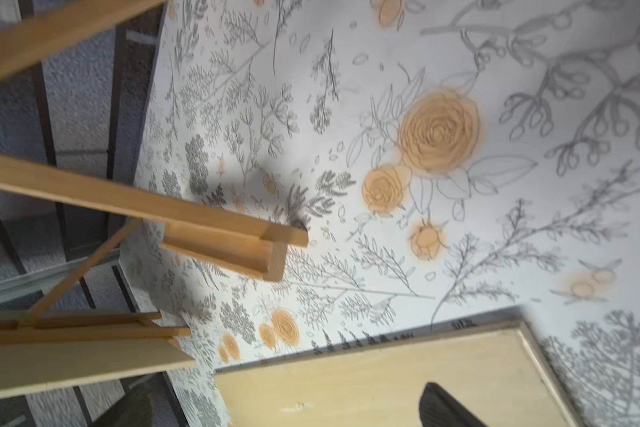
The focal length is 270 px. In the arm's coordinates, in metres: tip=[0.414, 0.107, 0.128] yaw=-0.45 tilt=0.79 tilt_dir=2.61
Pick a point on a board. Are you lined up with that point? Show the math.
Board: pixel (326, 417)
Going straight down, the gripper lands at: (418, 276)
Gap right in the image ~ -0.054 m
Gap up in the image ~ -0.173 m
Image right, in the arm's axes = (cos(yaw), sin(yaw)) = (cos(-0.45), sin(-0.45)) = (0.900, -0.435)
Image up, in the arm's axes = (-sin(yaw), cos(yaw)) = (0.435, 0.900)
Move = gap right * image right + gap up * image up = -0.054 * (0.900, -0.435) + (-0.173) * (0.435, 0.900) = (-0.124, -0.132) m
Goal = tip + move = (0.414, 0.107) + (-0.124, -0.132) = (0.290, -0.025) m
Length of the move = sqrt((-0.124)**2 + (-0.132)**2) = 0.181 m
Lined up (within 0.02 m)? 0.181 >= 0.02, so no
